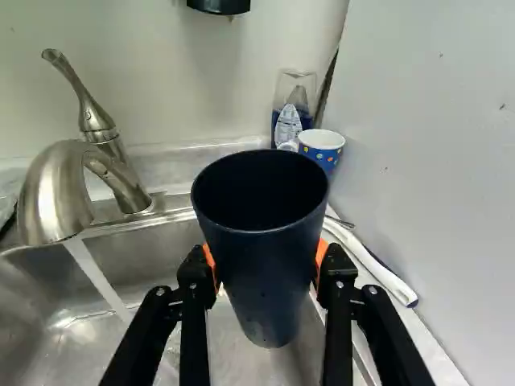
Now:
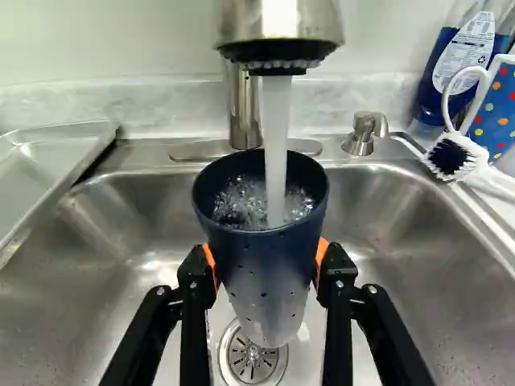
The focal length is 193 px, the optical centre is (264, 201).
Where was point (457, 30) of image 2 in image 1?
[278, 114]
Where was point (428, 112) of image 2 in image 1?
hidden
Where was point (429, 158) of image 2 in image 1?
hidden
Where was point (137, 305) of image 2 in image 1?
[52, 361]
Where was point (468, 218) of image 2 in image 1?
hidden
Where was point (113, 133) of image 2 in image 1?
[12, 208]
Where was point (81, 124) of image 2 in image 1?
out of view
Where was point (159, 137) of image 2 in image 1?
hidden
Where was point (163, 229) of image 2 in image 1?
[71, 288]
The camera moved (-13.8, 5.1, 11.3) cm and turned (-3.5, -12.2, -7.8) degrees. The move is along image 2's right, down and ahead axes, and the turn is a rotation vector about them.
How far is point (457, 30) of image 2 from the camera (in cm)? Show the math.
In image 1: (278, 114)
Lens distortion: too large to triangulate
Depth by eye ≈ 25.9 cm
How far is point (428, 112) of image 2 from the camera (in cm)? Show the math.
In image 1: hidden, so can't triangulate
Depth by eye ≈ 33.0 cm
